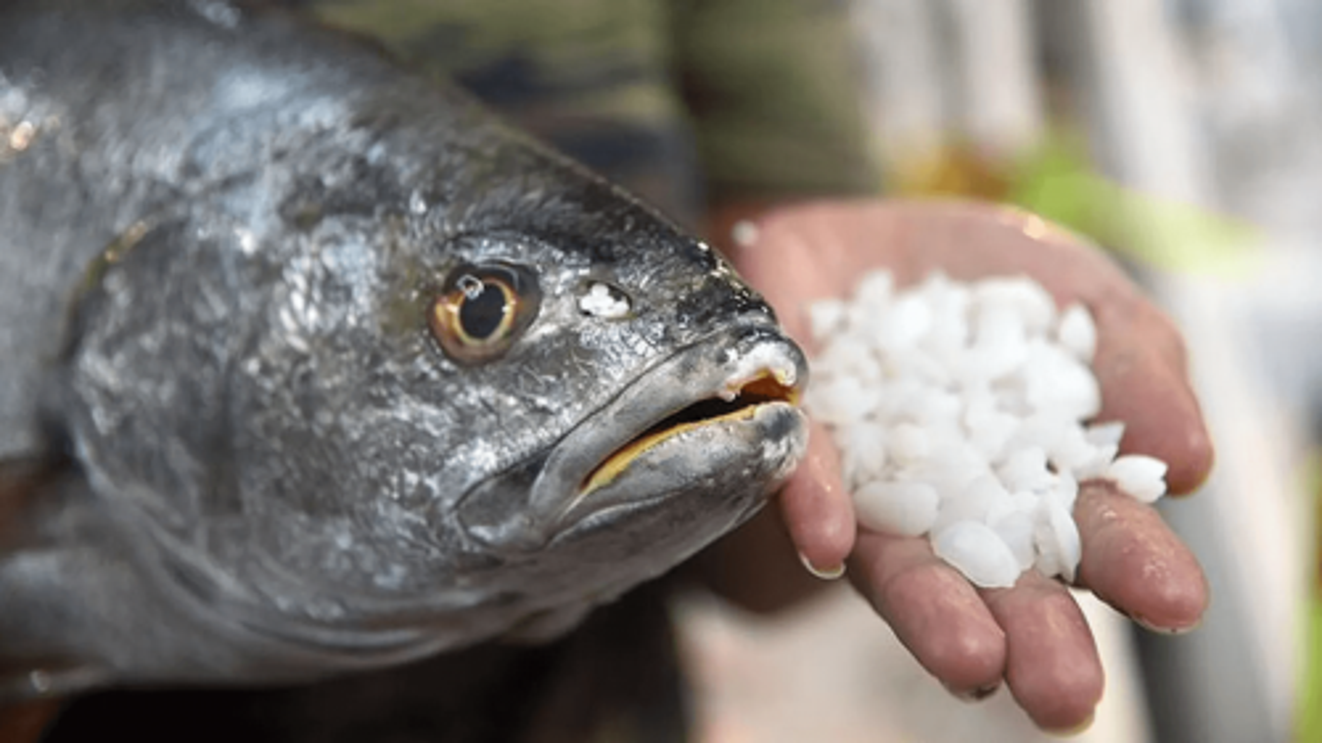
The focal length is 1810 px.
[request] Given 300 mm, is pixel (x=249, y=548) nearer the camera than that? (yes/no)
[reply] no
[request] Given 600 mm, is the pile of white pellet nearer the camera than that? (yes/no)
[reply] yes
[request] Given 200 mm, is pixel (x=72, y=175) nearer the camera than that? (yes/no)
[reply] no
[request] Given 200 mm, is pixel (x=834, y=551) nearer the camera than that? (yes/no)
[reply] no
